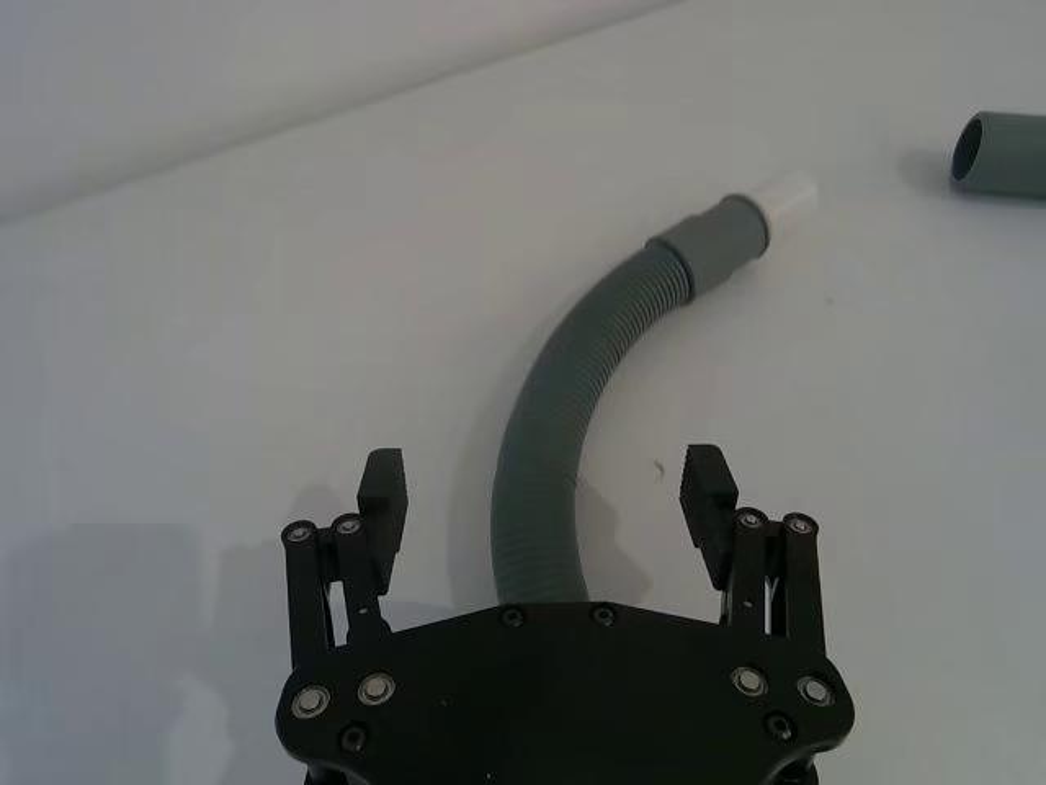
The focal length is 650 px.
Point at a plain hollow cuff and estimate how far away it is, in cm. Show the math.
Pixel: (1001, 156)
Opposite edges: (997, 195), (1002, 114)
Size in the image = sqrt((1002 - 997)^2 + (195 - 114)^2) = 81 px
Physical size ≈ 2.9 cm
Distance = focal length * physical size / size in the image = 650 * 2.9 / 81 = 23.3 cm
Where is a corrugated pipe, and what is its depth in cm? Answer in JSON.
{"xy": [564, 424], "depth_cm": 17.4}
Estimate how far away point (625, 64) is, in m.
0.28
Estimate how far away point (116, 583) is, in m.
0.17
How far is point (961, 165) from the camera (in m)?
0.25
